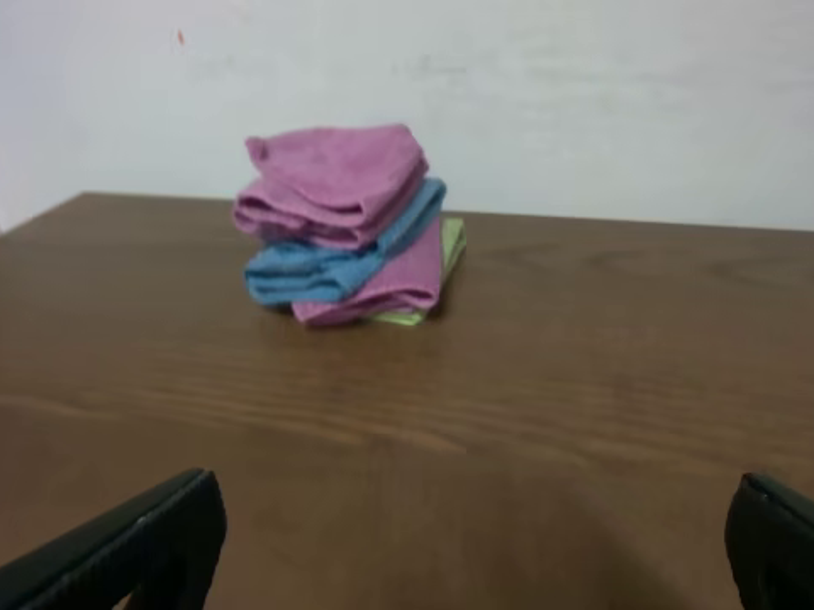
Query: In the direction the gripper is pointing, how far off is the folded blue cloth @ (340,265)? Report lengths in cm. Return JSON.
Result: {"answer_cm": 29.8}
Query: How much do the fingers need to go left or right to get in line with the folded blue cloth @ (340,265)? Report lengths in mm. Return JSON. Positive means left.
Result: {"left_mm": 94}
